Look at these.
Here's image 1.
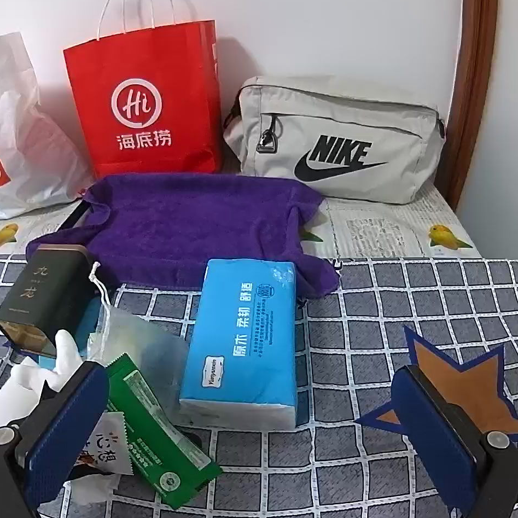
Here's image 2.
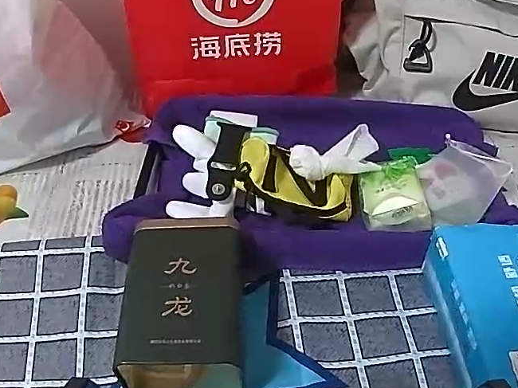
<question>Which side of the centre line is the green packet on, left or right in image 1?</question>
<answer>left</answer>
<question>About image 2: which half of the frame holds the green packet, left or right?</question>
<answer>right</answer>
